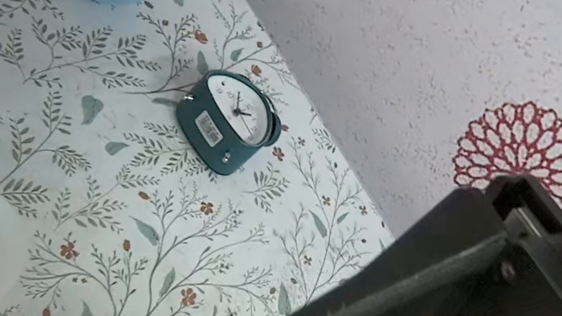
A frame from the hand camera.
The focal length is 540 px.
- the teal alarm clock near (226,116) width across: 3.4 in
